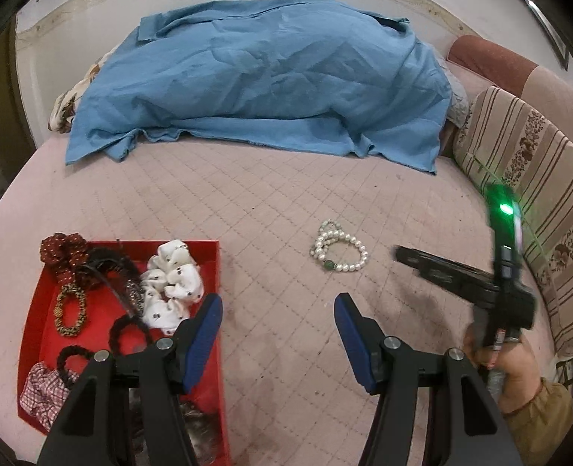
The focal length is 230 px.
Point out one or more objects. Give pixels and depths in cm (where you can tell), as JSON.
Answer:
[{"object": "striped cushion", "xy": [524, 181]}, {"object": "blue sheet", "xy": [258, 80], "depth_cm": 39.0}, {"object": "white pearl bracelet", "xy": [339, 246]}, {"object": "red tray", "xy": [214, 271]}]

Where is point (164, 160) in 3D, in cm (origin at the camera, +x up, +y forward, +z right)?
(13.7, 37.2, -22.7)

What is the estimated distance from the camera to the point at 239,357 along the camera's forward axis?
0.19m

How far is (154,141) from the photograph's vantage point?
0.41 metres

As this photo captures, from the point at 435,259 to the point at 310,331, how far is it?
14.2cm

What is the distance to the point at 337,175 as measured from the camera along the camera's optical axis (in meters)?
0.41

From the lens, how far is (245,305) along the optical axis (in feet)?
0.74

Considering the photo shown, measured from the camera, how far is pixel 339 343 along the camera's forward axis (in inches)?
8.38

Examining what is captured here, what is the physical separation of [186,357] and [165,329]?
120mm

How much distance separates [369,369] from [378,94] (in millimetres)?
546

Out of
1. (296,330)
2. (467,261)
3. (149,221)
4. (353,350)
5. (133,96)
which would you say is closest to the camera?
(353,350)

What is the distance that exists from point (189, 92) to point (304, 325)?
1.530ft

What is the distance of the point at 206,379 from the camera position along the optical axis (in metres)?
0.17

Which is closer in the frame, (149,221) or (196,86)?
(149,221)

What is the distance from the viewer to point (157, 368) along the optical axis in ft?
0.20

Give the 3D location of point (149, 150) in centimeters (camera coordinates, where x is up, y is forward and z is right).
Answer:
(17.3, 39.2, -28.1)

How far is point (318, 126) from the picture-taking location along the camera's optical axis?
0.47 meters

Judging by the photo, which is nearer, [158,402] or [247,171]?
[158,402]
